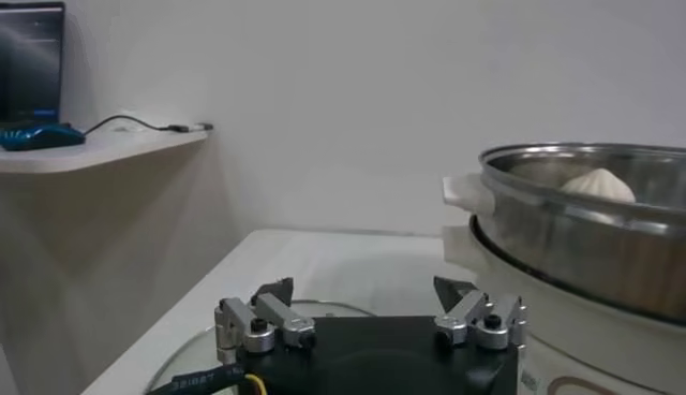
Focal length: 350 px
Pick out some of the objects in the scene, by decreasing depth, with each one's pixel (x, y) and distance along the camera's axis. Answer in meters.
- black laptop: [31, 34], 0.699 m
- blue computer mouse: [56, 134], 0.478 m
- white steamed bun: [601, 183], 0.376 m
- white electric steamer pot: [645, 353], 0.231 m
- metal steamer basket: [631, 258], 0.220 m

